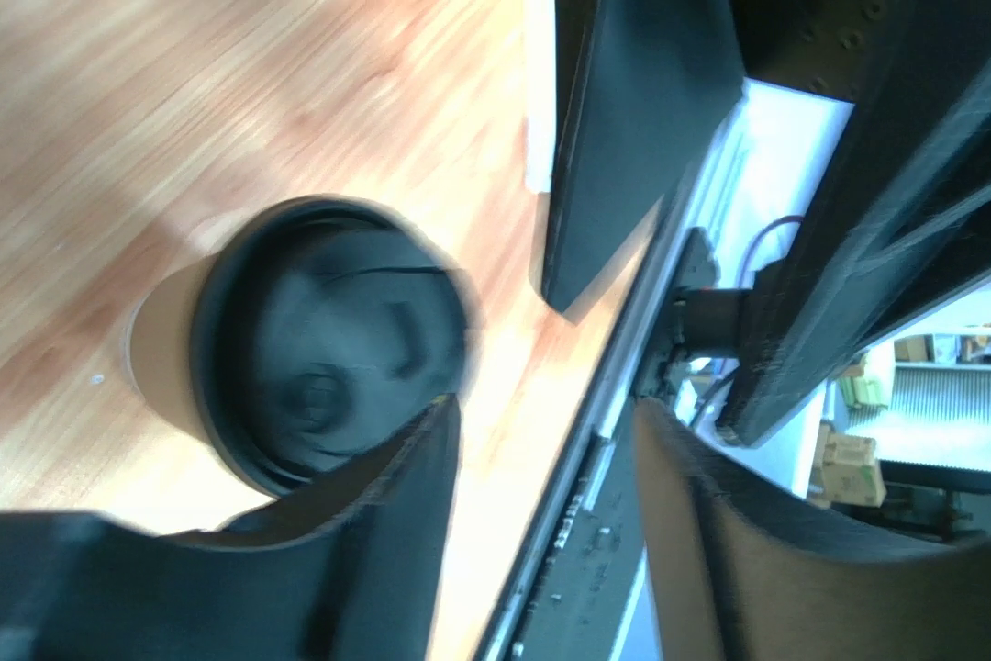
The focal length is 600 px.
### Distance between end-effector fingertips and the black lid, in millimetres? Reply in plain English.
Roughly 61 millimeters.

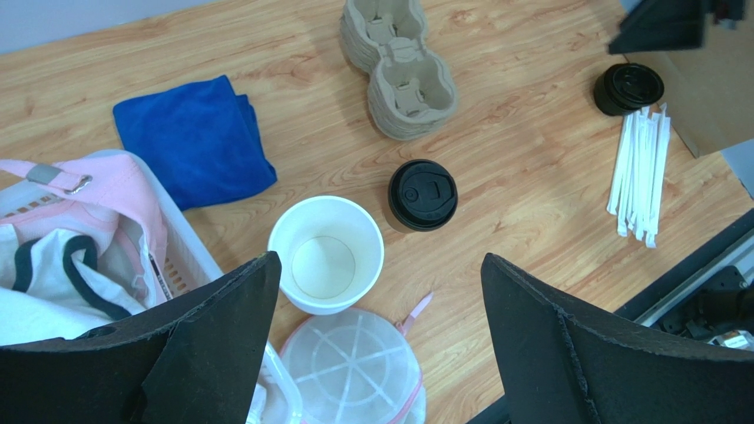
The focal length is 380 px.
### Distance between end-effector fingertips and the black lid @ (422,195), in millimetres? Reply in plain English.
Roughly 313 millimeters.

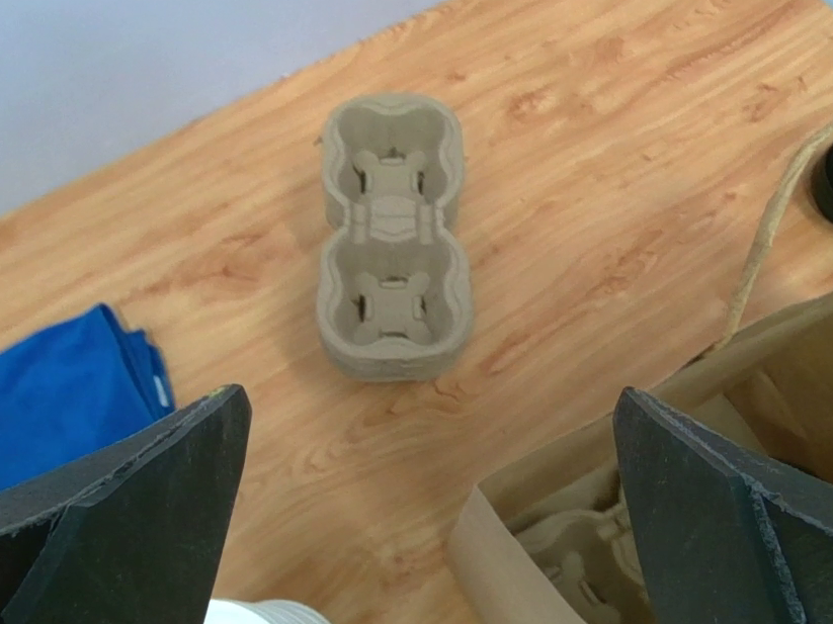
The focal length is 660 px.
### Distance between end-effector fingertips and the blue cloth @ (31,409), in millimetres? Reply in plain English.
Roughly 434 millimeters.

